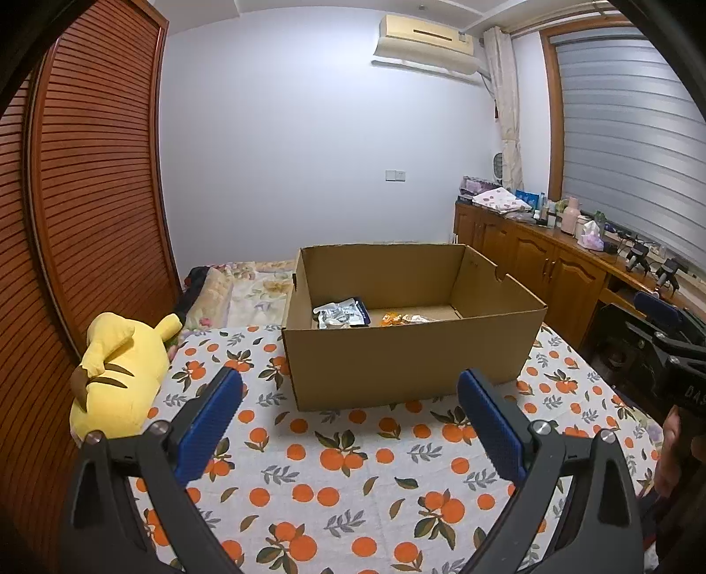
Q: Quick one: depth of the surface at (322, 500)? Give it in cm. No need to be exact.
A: 19
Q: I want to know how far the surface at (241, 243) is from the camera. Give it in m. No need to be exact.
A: 2.03
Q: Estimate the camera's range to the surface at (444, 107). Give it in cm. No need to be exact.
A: 178
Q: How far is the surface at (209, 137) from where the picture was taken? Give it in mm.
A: 1583
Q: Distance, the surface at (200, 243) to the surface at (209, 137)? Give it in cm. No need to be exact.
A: 86
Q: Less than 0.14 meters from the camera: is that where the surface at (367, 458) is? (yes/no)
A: No
